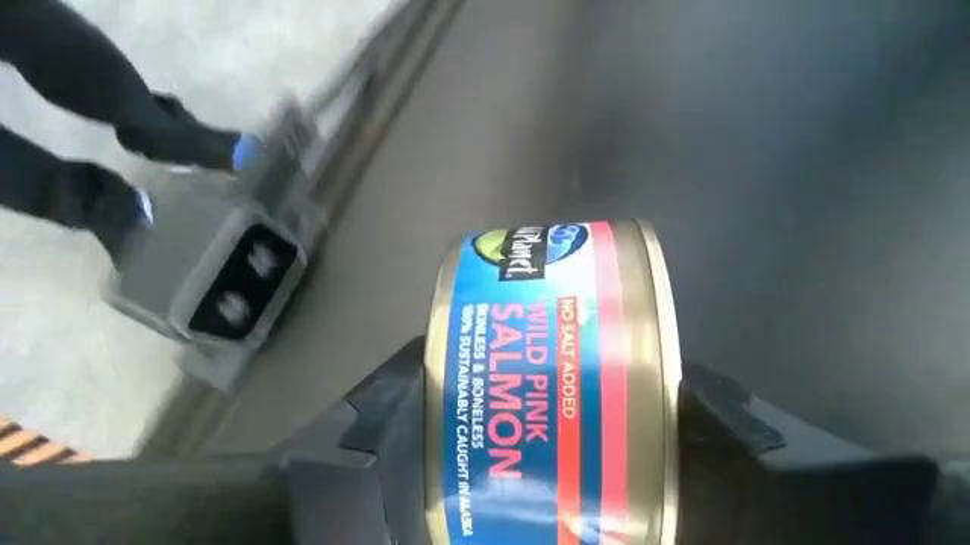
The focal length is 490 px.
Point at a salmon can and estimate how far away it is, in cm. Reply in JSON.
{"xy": [553, 353], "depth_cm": 8.3}
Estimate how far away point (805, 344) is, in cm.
19.3
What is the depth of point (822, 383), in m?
0.189
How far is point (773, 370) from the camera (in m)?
0.190
